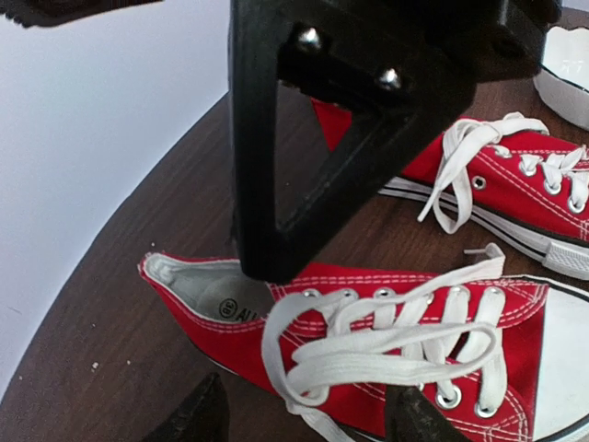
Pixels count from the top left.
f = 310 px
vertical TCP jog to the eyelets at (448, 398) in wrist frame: Down 1.1 centimeters
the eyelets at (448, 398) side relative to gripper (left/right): Right
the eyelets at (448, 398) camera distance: 9.6 centimeters
